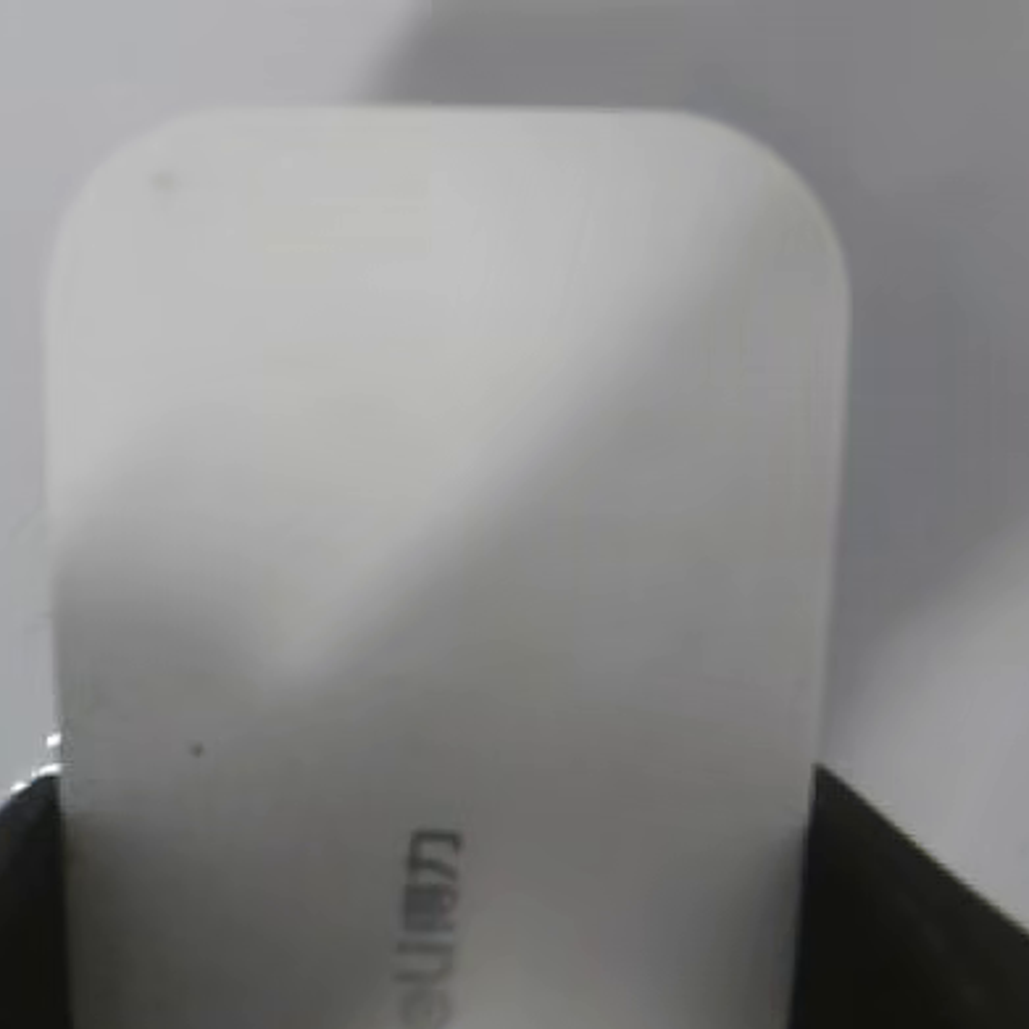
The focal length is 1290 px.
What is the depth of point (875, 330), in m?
0.17
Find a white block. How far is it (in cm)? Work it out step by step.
Location: (438, 659)
Edges: (59, 685), (819, 685)
Apparent size = 819 - 59 = 760 px
Physical size ≈ 6.1 cm
Distance = focal length · physical size / apparent size = 1290 · 6.1 / 760 = 10.4 cm
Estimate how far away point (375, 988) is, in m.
0.11
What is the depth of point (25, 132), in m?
0.17
